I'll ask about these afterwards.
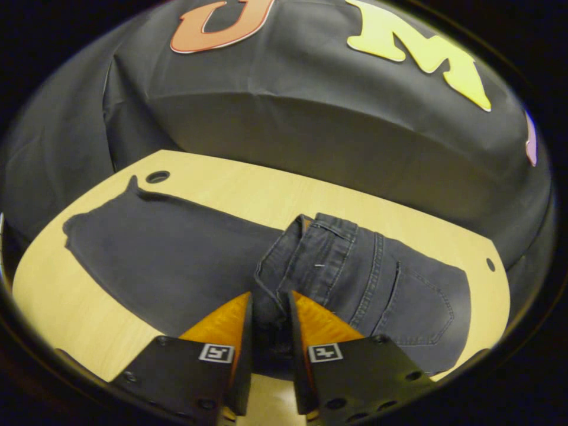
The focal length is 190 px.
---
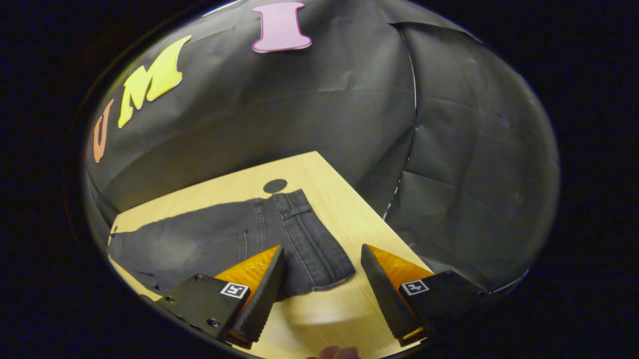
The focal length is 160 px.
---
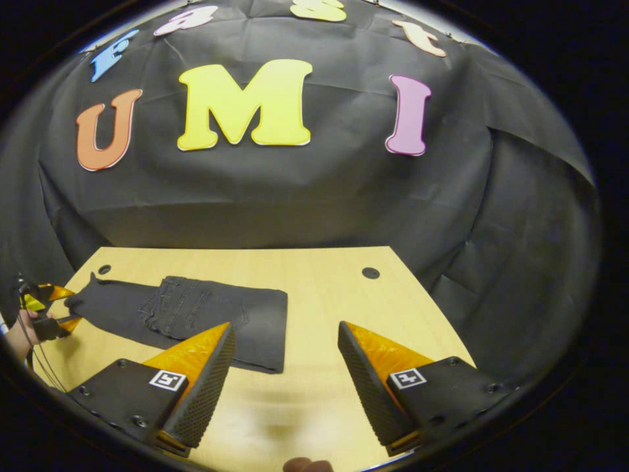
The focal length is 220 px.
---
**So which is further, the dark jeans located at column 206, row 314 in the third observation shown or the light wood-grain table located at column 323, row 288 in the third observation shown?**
The light wood-grain table is farther.

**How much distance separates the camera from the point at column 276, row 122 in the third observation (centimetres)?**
I'd estimate 44.9 cm.

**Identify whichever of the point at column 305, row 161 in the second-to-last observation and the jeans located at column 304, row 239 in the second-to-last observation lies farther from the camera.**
The point at column 305, row 161 in the second-to-last observation.

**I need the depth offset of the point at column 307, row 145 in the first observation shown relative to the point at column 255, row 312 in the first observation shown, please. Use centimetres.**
About 24.6 cm further away.

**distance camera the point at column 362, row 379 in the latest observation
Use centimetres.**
Roughly 8.3 cm.

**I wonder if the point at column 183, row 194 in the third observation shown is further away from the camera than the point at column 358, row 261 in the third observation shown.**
no

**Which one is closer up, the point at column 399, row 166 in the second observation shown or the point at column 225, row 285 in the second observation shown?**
That's the point at column 225, row 285 in the second observation shown.

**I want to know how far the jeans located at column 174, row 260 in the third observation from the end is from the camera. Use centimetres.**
About 18.4 cm from the camera.

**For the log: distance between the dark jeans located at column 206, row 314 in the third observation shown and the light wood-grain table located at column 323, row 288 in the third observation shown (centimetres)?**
Approximately 29.1 cm.

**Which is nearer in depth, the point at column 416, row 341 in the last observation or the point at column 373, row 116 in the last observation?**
That would be the point at column 416, row 341 in the last observation.

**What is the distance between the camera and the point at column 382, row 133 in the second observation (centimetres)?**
48.6 cm or so.

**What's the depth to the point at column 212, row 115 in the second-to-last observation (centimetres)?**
31.1 cm.

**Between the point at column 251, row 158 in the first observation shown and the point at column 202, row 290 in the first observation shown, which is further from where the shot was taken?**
It's the point at column 251, row 158 in the first observation shown.

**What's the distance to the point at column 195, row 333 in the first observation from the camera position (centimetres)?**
Close to 7.1 cm.

